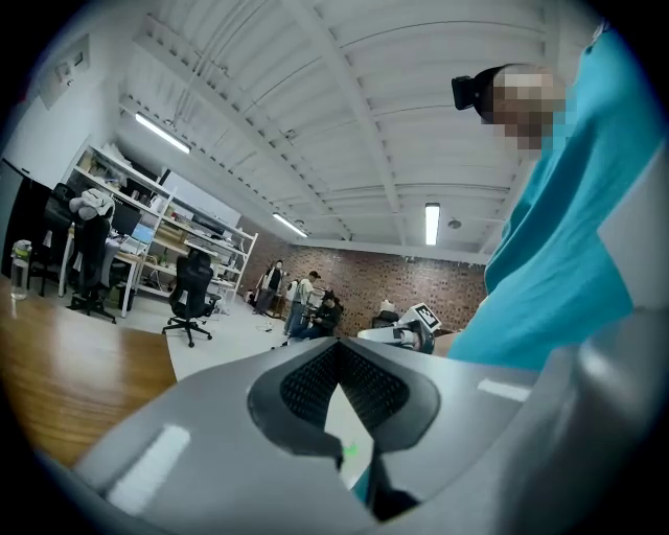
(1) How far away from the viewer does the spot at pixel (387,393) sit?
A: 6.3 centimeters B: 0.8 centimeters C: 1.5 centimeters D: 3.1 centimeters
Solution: A
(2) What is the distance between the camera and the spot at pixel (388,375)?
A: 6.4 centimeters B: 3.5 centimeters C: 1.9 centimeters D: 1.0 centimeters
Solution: A
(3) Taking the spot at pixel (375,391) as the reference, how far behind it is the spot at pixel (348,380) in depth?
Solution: 2.3 centimeters
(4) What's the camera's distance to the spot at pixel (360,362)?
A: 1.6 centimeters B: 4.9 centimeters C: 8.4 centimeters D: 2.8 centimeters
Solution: C
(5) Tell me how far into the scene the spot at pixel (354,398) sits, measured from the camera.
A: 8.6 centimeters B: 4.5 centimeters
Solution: A
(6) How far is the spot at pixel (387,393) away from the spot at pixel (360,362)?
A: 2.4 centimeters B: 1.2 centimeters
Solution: A
